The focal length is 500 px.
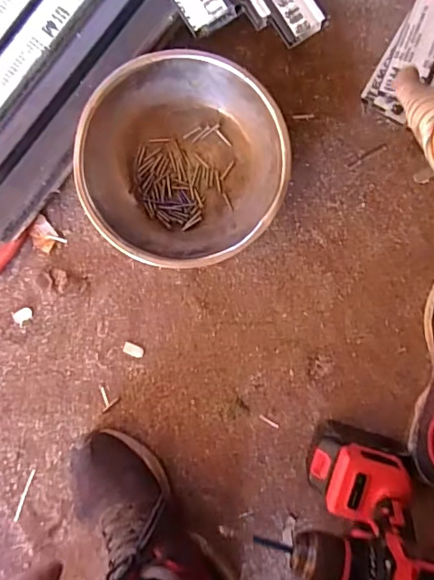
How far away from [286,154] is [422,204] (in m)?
0.199

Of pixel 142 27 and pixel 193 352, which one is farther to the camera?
pixel 193 352

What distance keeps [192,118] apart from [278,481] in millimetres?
476

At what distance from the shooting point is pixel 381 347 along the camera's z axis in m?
0.633

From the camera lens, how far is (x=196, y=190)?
619 millimetres

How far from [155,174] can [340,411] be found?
0.383 metres

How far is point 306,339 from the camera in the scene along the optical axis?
63.8 centimetres

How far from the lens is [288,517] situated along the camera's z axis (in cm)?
67.0

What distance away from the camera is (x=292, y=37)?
50.7 centimetres

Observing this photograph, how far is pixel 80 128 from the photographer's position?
54.8 centimetres

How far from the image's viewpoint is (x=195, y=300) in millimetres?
642

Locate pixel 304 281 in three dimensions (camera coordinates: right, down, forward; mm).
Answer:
(112, -13, 628)

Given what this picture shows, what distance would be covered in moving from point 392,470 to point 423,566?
0.495 ft

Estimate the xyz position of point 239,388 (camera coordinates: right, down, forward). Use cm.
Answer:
(3.1, 12.2, 65.2)

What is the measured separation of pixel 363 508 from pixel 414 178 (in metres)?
0.388

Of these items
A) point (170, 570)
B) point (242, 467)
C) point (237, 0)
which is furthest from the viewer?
point (242, 467)

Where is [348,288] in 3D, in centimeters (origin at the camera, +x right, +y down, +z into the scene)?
(16.9, -0.4, 62.5)

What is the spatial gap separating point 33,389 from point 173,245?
0.864 feet

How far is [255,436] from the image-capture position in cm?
65.9

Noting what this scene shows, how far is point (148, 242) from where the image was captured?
0.587 meters

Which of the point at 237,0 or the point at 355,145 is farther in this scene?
the point at 355,145

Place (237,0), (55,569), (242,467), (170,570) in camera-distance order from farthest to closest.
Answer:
(242,467) > (170,570) > (237,0) > (55,569)
